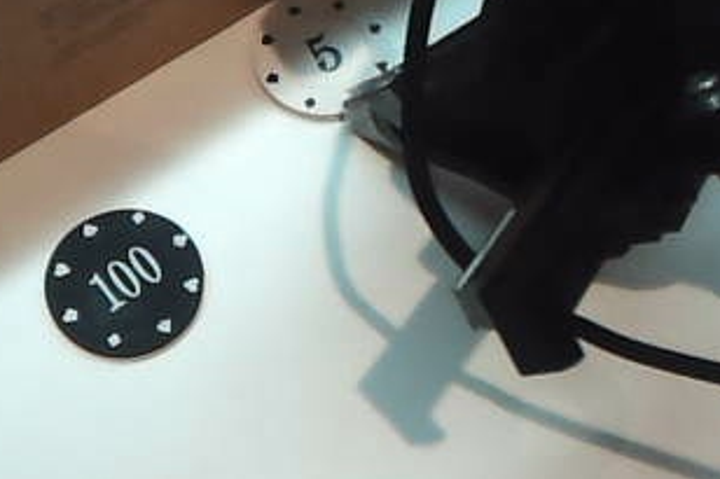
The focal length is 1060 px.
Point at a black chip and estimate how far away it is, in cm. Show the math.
Pixel: (127, 267)
Opposite edges: (45, 283), (202, 283)
Size in pixels = 202 - 45 = 157 px
True size: about 3.8 cm
Depth = focal length * true size / size in pixels = 1060 * 3.8 / 157 = 25.7 cm
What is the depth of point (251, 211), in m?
0.27
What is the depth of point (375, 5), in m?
0.29
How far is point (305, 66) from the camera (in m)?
0.29
